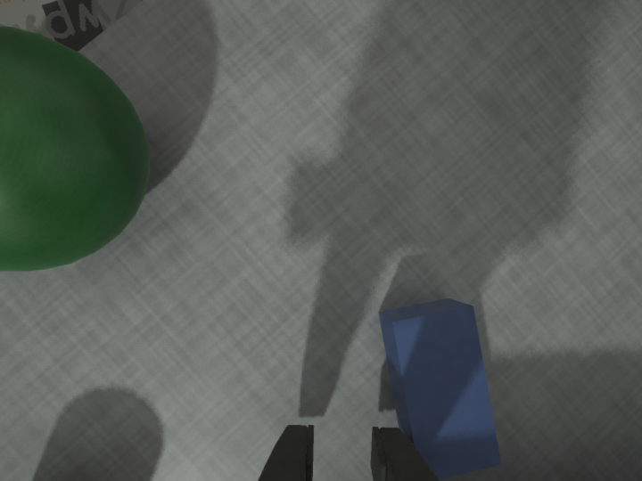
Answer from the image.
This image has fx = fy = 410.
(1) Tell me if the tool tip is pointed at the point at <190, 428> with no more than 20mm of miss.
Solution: no
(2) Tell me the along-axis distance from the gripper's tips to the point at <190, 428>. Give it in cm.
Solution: 0.8cm
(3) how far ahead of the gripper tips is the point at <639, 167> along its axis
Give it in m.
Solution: 0.033m
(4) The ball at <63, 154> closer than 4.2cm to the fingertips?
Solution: no
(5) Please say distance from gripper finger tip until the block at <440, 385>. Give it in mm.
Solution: 35mm
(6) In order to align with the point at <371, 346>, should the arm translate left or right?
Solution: right
